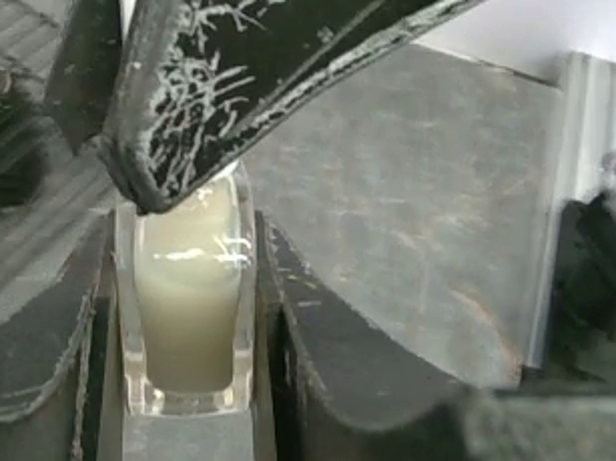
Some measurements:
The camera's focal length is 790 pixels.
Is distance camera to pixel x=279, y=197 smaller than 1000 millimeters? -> Yes.
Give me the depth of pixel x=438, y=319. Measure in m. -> It's 0.664 meters away.
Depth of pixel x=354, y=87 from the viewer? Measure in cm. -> Pixel x=354, y=87 sits about 78.8 centimeters away.
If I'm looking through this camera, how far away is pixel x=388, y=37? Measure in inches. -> Close to 4.5 inches.
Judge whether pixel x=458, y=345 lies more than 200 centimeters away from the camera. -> No.
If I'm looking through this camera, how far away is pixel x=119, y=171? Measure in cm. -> 10.4 centimeters.
